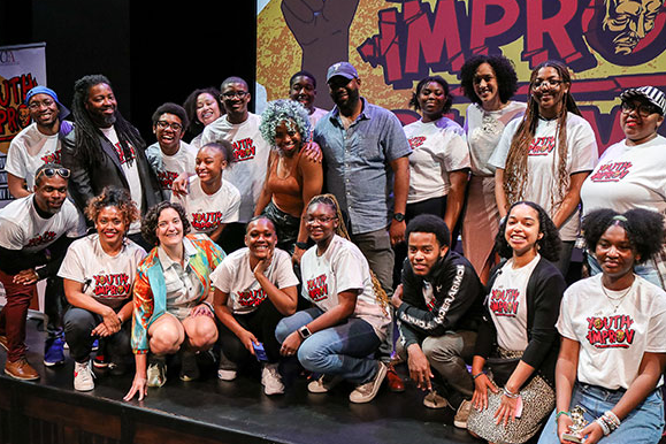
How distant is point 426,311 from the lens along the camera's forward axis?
305cm

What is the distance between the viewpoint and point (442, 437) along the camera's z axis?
9.08ft

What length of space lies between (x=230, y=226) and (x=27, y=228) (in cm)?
122

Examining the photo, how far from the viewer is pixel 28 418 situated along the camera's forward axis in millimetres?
3617

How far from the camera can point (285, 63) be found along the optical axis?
18.7ft

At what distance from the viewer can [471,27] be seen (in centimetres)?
478

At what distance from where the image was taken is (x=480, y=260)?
3789 millimetres

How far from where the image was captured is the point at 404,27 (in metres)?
5.08

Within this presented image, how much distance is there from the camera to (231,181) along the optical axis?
4.13 meters

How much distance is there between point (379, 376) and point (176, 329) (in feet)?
3.80

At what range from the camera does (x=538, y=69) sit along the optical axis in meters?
3.18

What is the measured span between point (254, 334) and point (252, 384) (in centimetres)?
29

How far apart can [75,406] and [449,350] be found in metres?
2.07

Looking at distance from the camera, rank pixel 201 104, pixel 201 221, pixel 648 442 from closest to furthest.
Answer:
pixel 648 442
pixel 201 221
pixel 201 104

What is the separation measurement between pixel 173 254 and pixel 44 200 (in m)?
0.89

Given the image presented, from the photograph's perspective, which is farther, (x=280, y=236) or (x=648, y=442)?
(x=280, y=236)

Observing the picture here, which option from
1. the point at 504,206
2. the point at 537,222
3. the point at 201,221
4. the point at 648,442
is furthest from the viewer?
the point at 201,221

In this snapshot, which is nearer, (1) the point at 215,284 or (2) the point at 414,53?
(1) the point at 215,284

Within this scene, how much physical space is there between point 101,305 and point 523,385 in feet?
7.70

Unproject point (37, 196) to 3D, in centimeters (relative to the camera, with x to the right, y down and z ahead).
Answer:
(-179, -16, 374)

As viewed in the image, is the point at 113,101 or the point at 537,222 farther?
the point at 113,101

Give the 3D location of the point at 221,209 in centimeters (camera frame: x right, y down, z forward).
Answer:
(-71, -8, 391)

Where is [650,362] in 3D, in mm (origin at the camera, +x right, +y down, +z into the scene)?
(1208, 536, 2338)
